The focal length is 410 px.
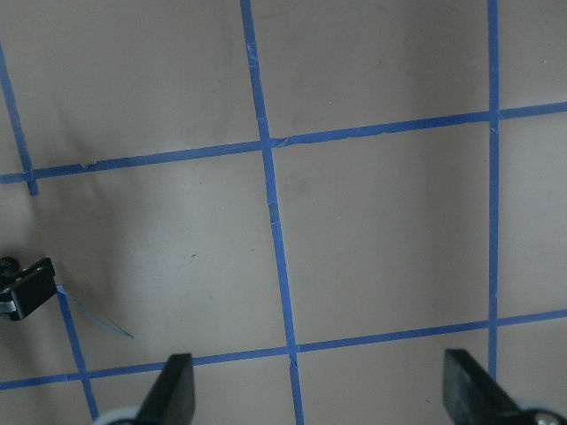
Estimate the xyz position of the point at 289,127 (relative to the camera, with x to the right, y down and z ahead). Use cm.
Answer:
(0.0, -8.4, 42.2)

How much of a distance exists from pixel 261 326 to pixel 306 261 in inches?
3.69

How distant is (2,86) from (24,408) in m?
0.374

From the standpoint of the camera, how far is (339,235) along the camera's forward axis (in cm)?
45.2

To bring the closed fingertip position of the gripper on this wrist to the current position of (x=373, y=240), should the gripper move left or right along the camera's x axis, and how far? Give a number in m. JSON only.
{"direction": "right", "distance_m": 0.083}

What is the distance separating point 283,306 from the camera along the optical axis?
18.49 inches

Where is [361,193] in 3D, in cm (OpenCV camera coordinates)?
(7.8, -1.8, 44.1)

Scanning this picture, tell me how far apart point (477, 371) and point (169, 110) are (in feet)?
1.214

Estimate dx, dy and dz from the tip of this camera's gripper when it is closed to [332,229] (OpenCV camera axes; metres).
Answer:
(0.037, -0.038, 0.290)

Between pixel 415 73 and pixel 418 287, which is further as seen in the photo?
pixel 418 287

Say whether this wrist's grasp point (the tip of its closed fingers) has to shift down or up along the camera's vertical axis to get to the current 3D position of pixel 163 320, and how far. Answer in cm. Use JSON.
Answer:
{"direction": "down", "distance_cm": 6.6}

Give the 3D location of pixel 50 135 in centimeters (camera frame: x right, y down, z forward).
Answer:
(-24.3, -7.5, 41.5)

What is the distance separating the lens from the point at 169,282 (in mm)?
458

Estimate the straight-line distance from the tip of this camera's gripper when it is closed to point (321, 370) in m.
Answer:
0.359

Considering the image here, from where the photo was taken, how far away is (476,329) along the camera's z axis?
1.595ft

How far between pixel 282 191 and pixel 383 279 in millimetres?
154

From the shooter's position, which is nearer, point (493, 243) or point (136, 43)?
point (136, 43)

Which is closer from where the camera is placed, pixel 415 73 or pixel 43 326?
pixel 415 73

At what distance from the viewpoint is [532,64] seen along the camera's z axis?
1.363 feet

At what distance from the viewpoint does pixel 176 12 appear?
39.2 cm

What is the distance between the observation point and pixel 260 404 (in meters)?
0.500

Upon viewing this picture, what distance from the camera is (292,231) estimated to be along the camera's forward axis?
44.9 centimetres

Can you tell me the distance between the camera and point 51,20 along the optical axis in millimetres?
390

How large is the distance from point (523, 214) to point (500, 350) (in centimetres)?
17.0

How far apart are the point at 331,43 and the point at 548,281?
14.39 inches
